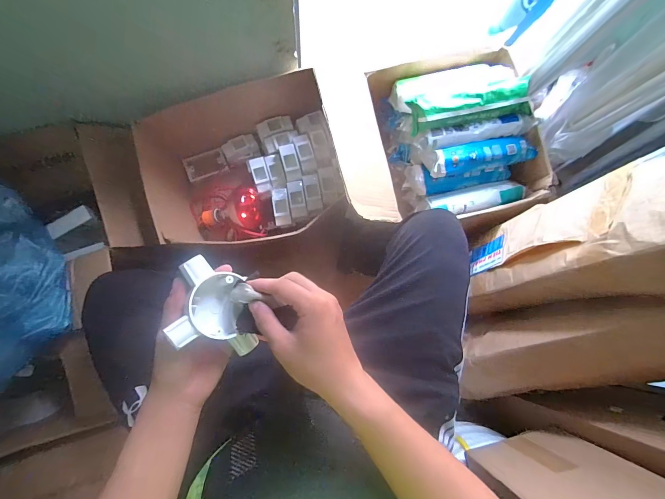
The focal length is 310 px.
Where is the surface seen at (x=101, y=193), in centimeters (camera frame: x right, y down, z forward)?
(-50.0, -12.2, 67.7)

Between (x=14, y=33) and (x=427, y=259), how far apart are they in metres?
0.90

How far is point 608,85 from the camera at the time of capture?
76.0cm

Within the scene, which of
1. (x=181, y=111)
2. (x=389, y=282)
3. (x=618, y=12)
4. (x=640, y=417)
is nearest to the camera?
(x=389, y=282)

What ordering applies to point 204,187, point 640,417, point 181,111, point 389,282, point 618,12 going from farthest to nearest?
point 204,187 > point 181,111 > point 618,12 > point 640,417 > point 389,282

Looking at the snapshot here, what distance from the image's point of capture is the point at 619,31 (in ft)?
2.20

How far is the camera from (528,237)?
685 millimetres

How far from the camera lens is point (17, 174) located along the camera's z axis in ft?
2.26

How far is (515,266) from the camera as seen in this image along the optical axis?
679 millimetres

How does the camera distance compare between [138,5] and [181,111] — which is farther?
[181,111]

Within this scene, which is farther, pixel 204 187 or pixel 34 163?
pixel 204 187

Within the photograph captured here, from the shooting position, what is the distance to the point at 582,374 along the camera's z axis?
677 mm

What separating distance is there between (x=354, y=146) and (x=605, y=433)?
0.81 meters

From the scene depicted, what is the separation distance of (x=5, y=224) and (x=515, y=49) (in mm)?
1521

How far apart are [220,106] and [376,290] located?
70.6cm

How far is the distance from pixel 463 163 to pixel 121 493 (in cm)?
87.1

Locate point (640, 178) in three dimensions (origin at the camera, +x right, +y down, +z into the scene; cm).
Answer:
(49.7, -11.4, 50.2)

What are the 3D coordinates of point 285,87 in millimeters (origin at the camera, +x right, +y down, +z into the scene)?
(-128, -448, 861)

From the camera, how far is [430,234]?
50.0 centimetres

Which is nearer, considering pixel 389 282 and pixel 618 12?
pixel 389 282

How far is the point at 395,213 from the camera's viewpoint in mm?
759

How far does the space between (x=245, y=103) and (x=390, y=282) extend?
0.69 metres

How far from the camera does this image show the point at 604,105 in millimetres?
788
